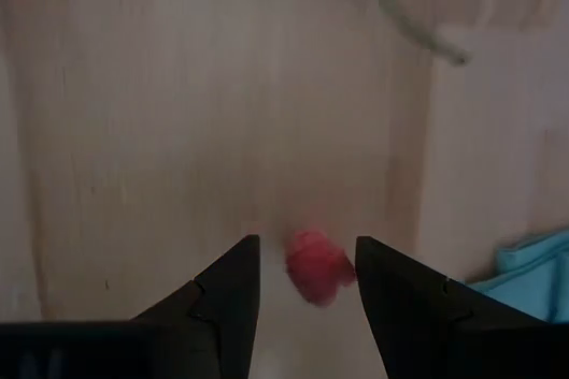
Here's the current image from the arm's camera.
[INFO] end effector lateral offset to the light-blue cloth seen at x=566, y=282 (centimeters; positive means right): 9.9
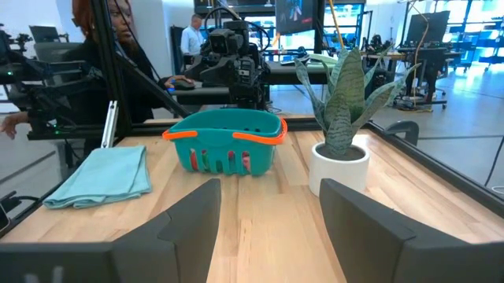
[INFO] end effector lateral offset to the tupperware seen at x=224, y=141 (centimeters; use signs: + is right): -5.8
